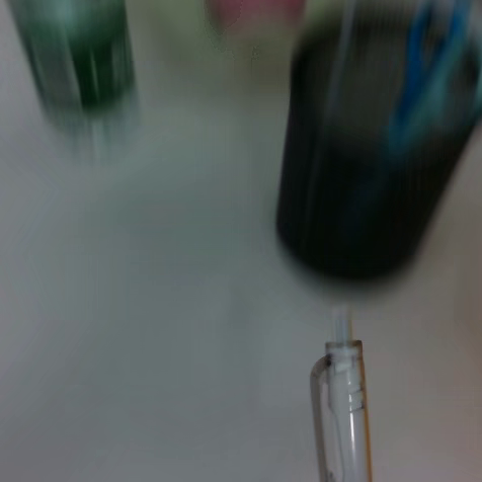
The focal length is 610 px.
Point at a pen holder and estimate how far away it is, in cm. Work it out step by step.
Location: (357, 204)
Endpoints: (321, 270), (406, 44)
Size in the image = √((406 − 321)² + (270 − 44)²) = 241 px
Real size ≈ 11.7 cm
Depth = focal length × real size ÷ size in the image = 610 × 11.7 ÷ 241 = 29.6 cm
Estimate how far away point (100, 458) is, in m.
0.278
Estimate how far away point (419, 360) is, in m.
0.298
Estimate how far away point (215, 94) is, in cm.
38.7
